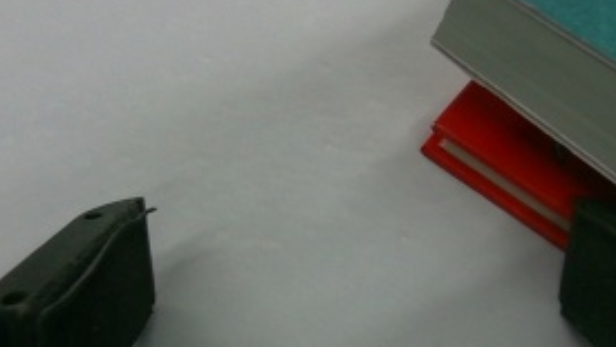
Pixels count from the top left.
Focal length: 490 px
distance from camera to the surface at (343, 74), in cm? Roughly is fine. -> Estimated at 13cm.
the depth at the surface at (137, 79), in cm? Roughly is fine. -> The surface at (137, 79) sits about 13cm away.
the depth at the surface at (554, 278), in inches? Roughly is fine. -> Close to 4in.
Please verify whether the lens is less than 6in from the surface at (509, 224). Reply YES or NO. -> YES
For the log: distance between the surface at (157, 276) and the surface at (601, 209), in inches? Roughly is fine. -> Close to 3in.
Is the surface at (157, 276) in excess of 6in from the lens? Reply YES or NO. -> NO
